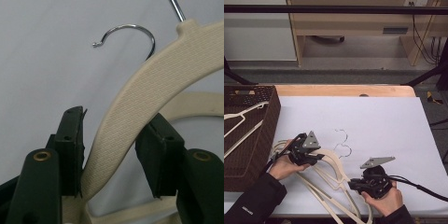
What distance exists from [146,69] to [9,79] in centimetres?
14.5

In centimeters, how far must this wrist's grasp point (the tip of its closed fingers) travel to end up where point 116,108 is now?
3.9

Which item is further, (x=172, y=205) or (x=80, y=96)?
(x=80, y=96)

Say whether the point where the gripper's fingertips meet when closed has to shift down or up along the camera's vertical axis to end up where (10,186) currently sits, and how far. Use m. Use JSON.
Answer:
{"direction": "down", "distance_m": 0.018}

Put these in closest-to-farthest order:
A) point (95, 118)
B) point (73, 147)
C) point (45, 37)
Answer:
point (73, 147) → point (95, 118) → point (45, 37)

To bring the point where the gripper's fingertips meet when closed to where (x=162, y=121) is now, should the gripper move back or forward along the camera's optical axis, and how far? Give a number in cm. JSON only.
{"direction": "back", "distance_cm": 2.6}

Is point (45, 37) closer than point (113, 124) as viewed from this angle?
No

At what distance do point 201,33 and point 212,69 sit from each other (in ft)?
0.041

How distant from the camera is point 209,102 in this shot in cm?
15.1

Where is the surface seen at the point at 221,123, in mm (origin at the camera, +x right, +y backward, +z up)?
(75, -148, -8)

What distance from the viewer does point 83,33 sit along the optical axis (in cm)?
18.9

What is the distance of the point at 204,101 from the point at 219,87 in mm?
20

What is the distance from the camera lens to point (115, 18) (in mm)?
195

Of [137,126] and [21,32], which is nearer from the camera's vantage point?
[137,126]

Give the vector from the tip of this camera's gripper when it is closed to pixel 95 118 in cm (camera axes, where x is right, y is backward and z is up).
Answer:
(-1.0, -4.0, 0.2)

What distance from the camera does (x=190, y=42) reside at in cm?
6.9

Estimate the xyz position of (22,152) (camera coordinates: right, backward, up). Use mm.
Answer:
(-67, -145, -31)

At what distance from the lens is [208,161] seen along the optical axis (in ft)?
0.234

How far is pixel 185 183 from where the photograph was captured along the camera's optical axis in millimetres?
68

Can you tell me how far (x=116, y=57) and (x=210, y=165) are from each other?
5.03 inches

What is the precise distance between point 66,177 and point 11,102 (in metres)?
0.116

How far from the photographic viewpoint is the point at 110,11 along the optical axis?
19.9 cm

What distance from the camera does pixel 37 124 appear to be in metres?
0.154

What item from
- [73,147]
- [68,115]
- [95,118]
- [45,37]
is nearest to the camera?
[73,147]

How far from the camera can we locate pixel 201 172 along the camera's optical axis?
66 mm

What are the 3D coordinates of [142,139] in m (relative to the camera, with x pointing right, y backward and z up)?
(0.013, -0.093, -0.012)

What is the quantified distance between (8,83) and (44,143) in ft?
0.222
